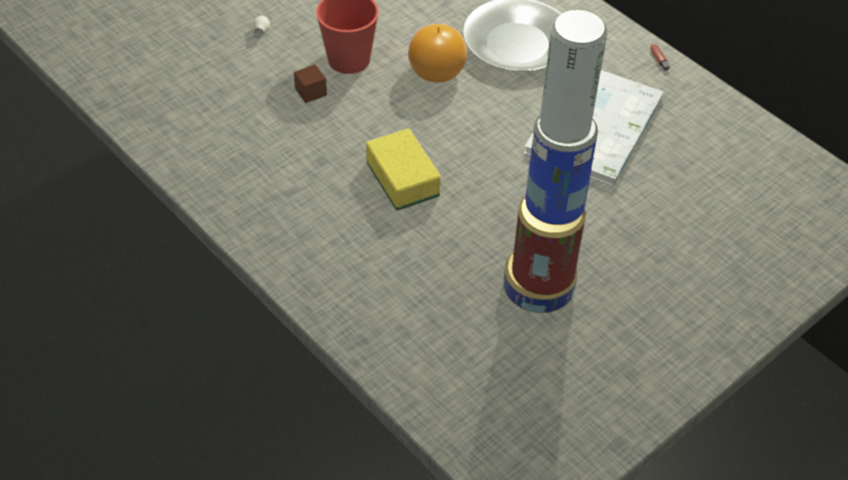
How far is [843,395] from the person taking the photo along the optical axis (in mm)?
2332

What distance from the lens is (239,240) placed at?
1.517 metres

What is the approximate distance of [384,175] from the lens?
1548 millimetres

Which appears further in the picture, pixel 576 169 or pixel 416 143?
pixel 416 143

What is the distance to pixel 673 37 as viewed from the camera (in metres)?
2.264

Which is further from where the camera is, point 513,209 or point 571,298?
point 513,209

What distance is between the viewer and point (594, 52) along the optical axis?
116.6 cm

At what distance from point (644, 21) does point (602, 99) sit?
0.687m

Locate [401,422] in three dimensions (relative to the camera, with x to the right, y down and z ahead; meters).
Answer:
(-0.024, 0.198, 1.355)

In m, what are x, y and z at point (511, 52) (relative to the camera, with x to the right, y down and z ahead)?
(0.122, -0.262, 1.744)

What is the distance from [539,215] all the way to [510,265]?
129 millimetres

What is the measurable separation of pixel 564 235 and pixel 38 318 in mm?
1399

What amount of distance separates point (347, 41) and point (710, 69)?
84.2cm

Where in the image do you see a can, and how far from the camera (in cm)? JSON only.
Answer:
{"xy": [545, 253], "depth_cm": 136.6}

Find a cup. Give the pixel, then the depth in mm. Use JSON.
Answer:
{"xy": [348, 44], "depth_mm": 1662}

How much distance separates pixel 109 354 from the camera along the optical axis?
7.738 ft

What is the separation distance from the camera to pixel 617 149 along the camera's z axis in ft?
5.283

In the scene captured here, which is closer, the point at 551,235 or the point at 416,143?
the point at 551,235

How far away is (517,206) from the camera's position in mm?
1562
